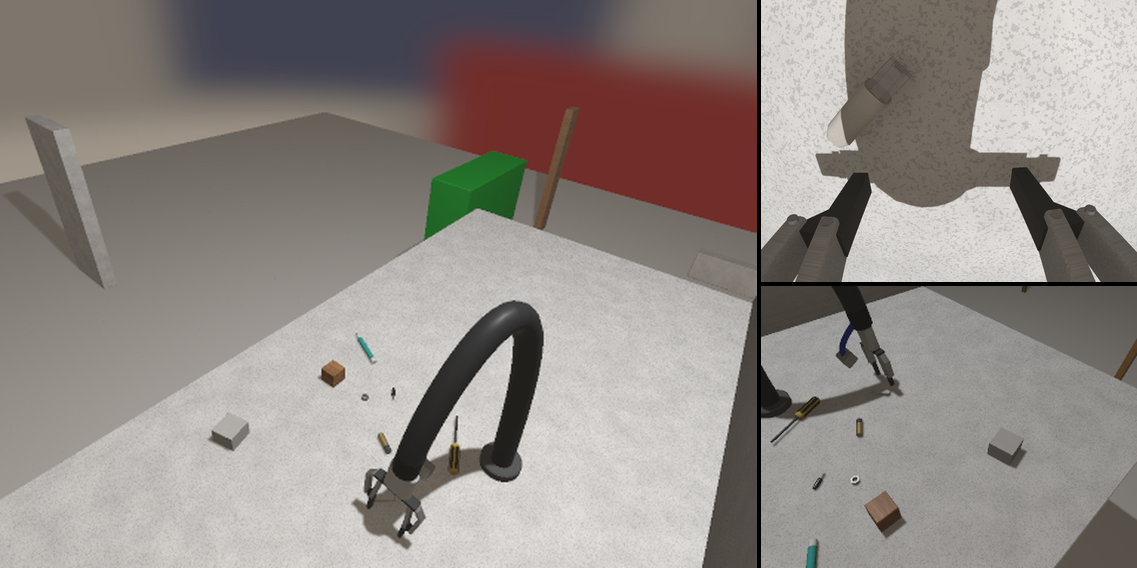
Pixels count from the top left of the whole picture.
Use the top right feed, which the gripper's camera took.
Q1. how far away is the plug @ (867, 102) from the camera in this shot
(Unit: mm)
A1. 94 mm

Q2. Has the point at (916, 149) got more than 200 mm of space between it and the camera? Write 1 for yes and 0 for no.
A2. 0

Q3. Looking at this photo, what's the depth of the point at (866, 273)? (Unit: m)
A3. 0.195 m

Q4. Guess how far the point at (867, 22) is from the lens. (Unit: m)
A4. 0.089 m

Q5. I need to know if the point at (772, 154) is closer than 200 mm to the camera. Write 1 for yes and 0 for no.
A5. 1

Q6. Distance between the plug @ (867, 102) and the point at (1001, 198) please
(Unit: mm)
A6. 90 mm

